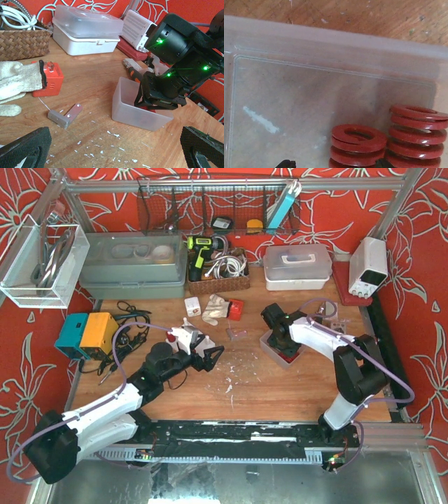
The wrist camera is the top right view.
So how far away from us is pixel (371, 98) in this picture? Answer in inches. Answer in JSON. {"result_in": 5.0}
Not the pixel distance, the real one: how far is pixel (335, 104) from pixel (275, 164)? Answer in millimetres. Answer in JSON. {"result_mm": 57}
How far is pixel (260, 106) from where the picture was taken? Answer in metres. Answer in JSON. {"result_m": 0.128}
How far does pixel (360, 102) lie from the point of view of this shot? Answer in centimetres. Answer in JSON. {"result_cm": 12.7}
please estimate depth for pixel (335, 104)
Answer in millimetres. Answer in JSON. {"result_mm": 127}
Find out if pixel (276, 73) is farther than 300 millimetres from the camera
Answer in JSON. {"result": false}
